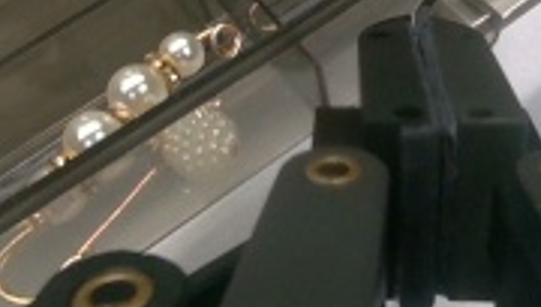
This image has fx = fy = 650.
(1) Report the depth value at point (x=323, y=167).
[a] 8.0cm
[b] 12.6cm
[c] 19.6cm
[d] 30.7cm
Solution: [a] 8.0cm
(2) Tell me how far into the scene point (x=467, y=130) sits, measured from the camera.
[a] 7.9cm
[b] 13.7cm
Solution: [a] 7.9cm
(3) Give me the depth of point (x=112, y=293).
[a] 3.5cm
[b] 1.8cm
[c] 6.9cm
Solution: [c] 6.9cm
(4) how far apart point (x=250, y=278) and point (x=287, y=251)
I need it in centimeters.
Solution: 0.5cm
